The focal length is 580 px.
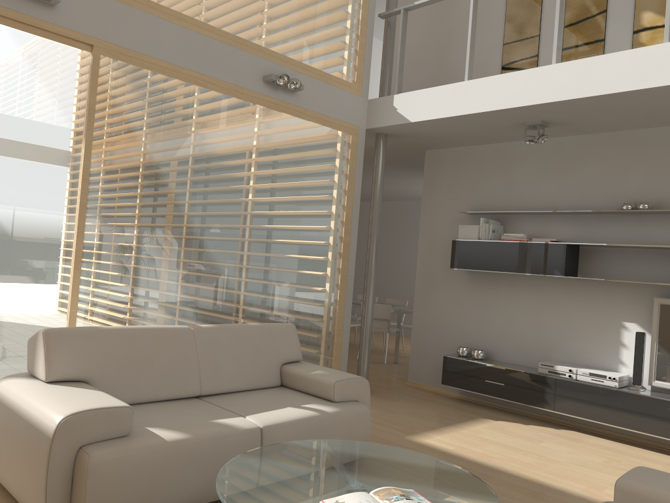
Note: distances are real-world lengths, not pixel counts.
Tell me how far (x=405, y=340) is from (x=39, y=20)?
846 centimetres

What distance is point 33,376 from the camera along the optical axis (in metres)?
3.10

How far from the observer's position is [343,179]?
5706 mm

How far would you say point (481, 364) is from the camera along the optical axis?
5.68 m

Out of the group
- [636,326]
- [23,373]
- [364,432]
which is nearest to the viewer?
[23,373]

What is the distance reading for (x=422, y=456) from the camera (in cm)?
293

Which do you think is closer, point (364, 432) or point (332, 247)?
point (364, 432)

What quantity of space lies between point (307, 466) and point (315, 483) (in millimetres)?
195

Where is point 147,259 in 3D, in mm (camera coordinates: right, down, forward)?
(-1378, 60, 4266)

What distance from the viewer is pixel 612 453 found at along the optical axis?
454 cm

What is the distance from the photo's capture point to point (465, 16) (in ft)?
21.2

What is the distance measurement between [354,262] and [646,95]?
2.92m

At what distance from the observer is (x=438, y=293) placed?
6.45m

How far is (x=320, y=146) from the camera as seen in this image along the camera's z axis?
546 centimetres

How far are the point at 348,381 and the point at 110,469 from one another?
5.39ft

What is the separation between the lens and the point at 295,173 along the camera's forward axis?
5256 mm

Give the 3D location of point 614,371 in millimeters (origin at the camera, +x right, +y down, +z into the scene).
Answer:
(2455, 1051, 5106)

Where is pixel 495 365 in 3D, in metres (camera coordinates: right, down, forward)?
(1.55, 1.09, 5.58)

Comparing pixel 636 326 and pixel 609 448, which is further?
pixel 636 326

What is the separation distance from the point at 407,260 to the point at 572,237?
20.2ft

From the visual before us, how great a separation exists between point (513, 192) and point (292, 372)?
3.21 metres

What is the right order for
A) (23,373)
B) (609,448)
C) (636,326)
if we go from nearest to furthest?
(23,373), (609,448), (636,326)

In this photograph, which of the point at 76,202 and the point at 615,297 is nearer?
the point at 76,202
